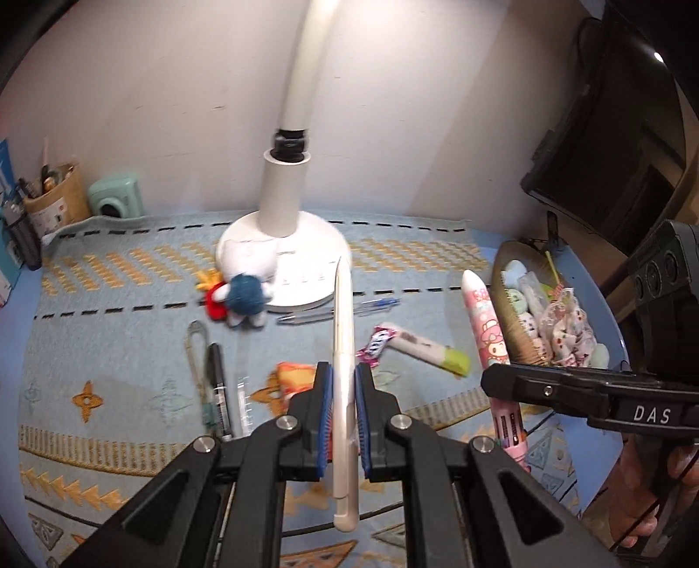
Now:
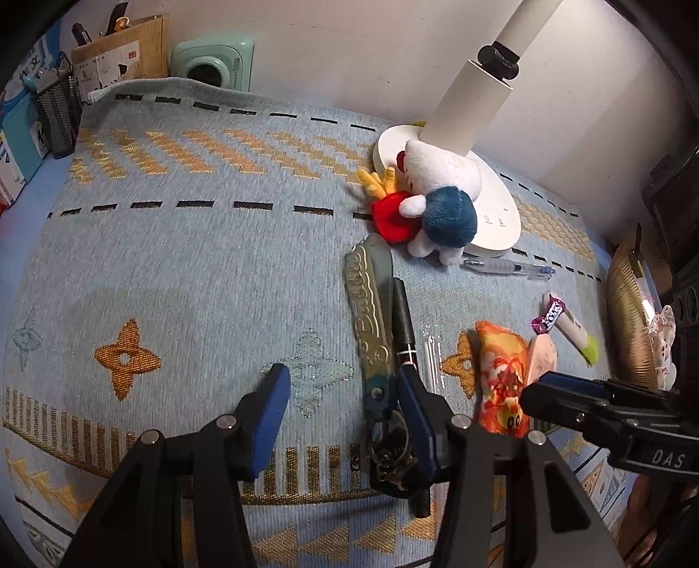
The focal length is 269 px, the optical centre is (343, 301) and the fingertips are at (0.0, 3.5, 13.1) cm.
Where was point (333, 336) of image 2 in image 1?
[182, 382]
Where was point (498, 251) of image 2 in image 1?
[311, 303]
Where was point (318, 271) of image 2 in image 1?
[175, 345]
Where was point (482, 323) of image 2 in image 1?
[281, 364]
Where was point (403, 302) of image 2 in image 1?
[217, 359]
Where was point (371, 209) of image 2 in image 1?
[205, 299]
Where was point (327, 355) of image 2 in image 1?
[179, 392]
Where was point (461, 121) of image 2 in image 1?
[273, 205]
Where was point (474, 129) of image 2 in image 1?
[287, 208]
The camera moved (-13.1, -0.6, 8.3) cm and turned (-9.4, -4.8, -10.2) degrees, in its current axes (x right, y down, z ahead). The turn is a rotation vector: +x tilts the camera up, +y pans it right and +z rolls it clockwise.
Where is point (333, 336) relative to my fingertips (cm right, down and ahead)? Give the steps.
Match in image 1: (182, 382)
Lens distortion: too large to triangulate
Depth ≈ 14.1 cm
Right of the camera = (x − centre x) × depth ÷ focal length = (333 − 343) × 14.1 ÷ 269 = -0.5 cm
Down from the camera = (y − centre y) × depth ÷ focal length = (336 − 301) × 14.1 ÷ 269 = 1.8 cm
Offset = (right, down, depth) − fingertips = (-0.5, 1.8, 14.1) − (0.0, 3.5, 13.1) = (-0.5, -1.7, 1.0) cm
Between the fingers? maybe
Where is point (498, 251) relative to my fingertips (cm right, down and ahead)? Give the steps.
Match in image 1: (311, 303)
Lens distortion: too large to triangulate
Depth ≈ 18.7 cm
Right of the camera ≈ 12.4 cm
Down from the camera ≈ -4.0 cm
Offset = (right, down, depth) − fingertips = (12.4, -4.0, 18.7) − (0.0, 3.5, 13.1) = (12.4, -7.5, 5.6) cm
Between the fingers? no
